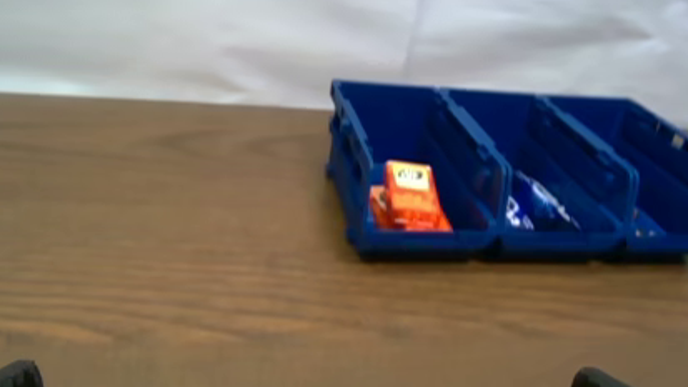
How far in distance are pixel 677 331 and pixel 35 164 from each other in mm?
511

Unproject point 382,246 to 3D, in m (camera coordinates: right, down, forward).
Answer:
(0.026, 0.037, 0.383)

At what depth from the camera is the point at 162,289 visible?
1.124 ft

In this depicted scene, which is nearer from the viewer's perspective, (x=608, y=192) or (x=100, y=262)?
(x=100, y=262)

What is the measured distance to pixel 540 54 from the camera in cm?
63.7

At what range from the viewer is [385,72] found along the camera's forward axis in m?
0.614

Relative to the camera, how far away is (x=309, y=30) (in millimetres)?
576

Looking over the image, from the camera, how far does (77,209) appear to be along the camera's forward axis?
401 millimetres

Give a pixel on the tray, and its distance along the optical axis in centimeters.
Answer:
[442, 242], 38.9 centimeters

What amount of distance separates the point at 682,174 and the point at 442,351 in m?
0.284

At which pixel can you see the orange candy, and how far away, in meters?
(408, 197), 0.401 meters

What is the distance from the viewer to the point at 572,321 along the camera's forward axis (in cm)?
37.8

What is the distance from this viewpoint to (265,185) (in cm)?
47.2

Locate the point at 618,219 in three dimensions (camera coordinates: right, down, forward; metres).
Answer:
(0.201, 0.019, 0.415)

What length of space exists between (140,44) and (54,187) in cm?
20.5

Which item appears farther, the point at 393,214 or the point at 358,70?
the point at 358,70

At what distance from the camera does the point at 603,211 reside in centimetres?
42.5

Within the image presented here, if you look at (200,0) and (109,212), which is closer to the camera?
(109,212)

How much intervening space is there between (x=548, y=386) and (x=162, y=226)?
0.924 ft
